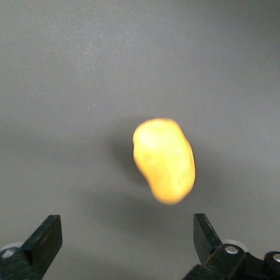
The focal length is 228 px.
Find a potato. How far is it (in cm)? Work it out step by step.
Location: (164, 160)
Opposite edges: (144, 122), (186, 195)
Span in pixels = sqrt((186 - 144)**2 + (195 - 122)**2) = 84 px
True span ~ 8.9 cm
Distance from the camera = focal length * true span / span in pixels = 228 * 8.9 / 84 = 24.2 cm
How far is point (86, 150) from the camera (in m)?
0.276
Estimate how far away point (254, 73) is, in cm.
25.8
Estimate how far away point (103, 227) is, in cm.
29.8
